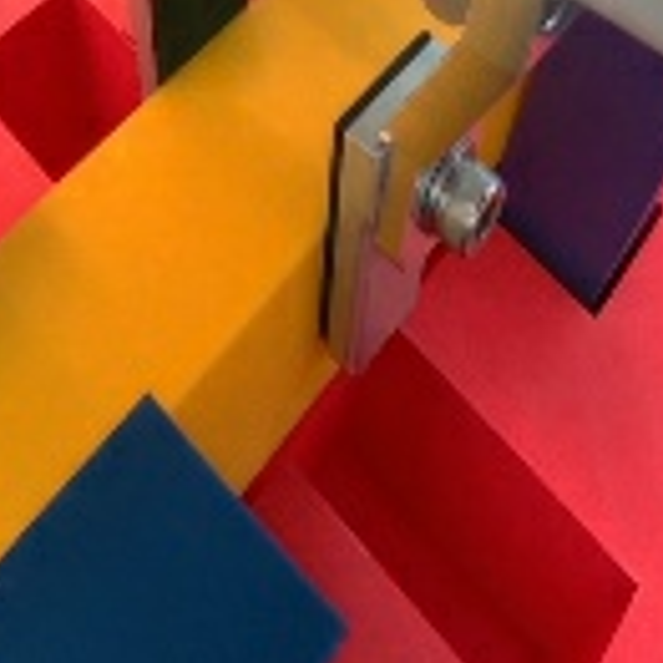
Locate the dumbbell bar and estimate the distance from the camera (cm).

not visible

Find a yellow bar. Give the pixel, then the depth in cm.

(83, 437), 10.0 centimeters

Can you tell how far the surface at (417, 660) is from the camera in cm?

14.3

